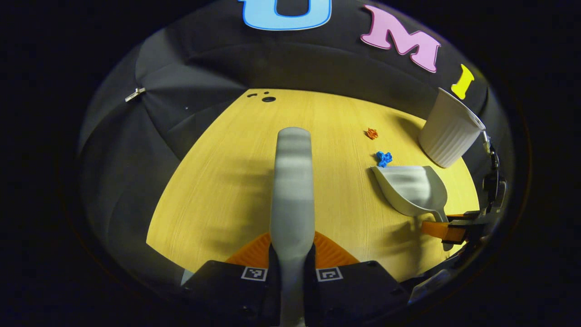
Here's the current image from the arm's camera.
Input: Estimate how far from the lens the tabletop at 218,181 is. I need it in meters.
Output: Looks like 0.264 m.
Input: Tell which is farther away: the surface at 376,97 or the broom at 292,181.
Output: The surface at 376,97.
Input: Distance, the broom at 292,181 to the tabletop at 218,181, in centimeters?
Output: I'd say 20.5 cm.
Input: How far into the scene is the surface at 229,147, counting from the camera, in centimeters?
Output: 32.8 cm, roughly.
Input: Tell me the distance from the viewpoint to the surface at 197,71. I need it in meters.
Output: Around 0.400 m.
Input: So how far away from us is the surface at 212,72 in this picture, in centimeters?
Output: 44.0 cm.
